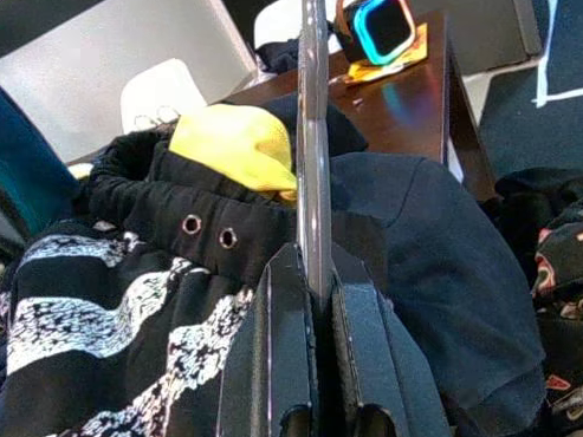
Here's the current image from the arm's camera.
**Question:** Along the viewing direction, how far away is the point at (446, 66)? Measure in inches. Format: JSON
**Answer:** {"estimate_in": 22.7}

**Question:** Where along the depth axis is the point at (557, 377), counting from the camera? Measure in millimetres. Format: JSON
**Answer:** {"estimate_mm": 429}

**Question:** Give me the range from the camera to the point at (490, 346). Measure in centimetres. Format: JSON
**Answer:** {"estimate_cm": 28.6}

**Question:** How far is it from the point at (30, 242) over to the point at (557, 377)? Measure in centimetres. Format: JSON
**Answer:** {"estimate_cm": 43.4}

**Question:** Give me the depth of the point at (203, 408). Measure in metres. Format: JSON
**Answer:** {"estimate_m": 0.224}

